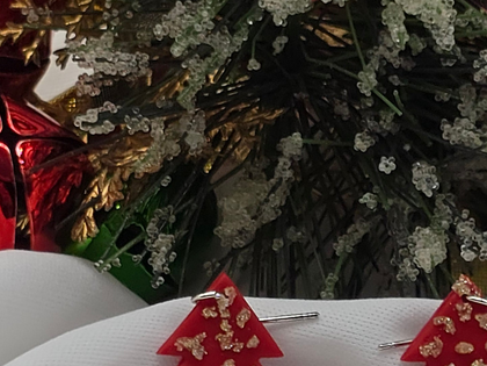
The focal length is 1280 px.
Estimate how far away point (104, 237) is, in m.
0.226
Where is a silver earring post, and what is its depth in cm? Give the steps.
Location: (262, 320)
Opposite edges: (193, 296), (318, 317)
Apparent size = sqrt((318 - 193)^2 + (317 - 296)^2) = 127 px
True size: about 2.0 cm
Distance = focal length * true size / apparent size = 1280 * 2.0 / 127 = 20.2 cm
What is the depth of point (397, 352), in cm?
20.6
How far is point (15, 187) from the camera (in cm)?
21.6
